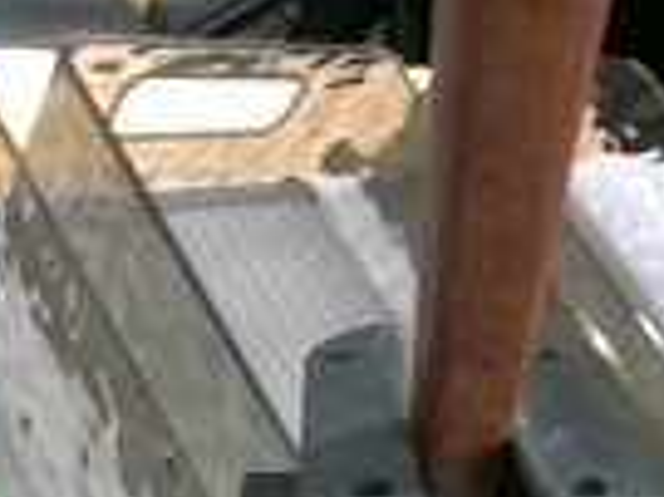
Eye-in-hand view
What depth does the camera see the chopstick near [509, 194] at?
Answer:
6.8 cm.
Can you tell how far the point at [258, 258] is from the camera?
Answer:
43.5 cm.
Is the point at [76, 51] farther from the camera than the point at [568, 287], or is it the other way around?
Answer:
The point at [568, 287].
